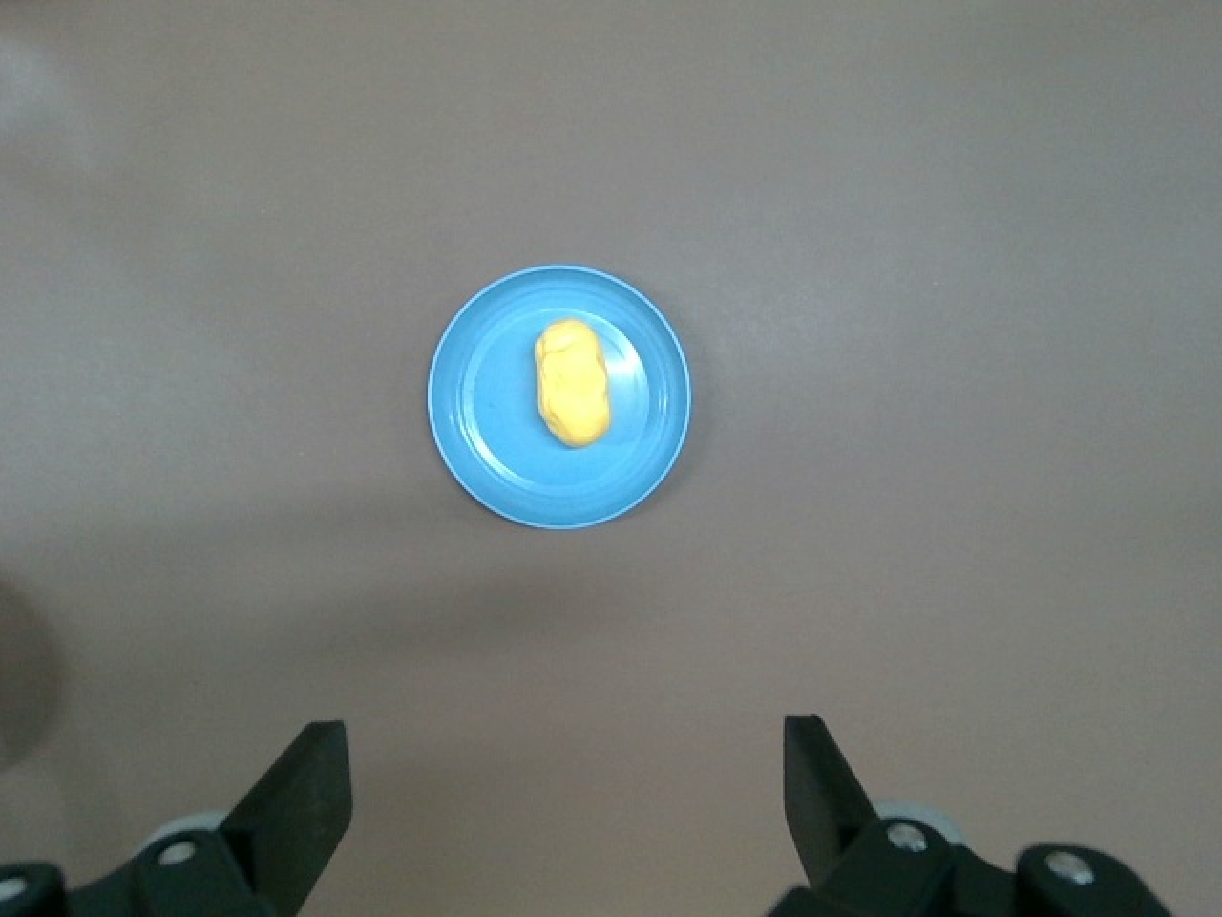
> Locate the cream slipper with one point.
No cream slipper in view, so I can't say.
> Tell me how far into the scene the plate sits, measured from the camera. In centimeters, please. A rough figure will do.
~57 cm.
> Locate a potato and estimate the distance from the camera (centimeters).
(x=575, y=383), 52 cm
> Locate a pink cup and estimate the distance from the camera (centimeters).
This photo doesn't show any pink cup.
